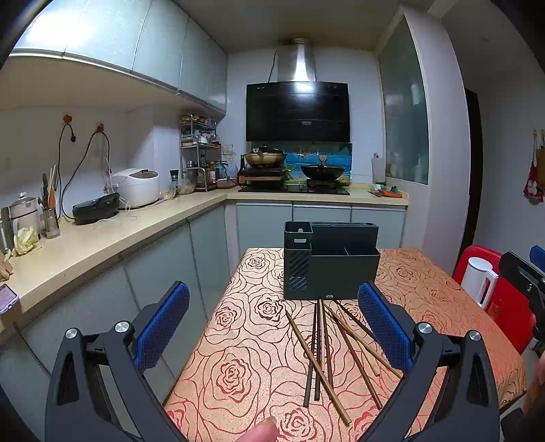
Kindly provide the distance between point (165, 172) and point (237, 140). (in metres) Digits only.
0.77
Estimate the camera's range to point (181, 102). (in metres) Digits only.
1.14
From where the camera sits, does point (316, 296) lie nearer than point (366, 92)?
Yes.
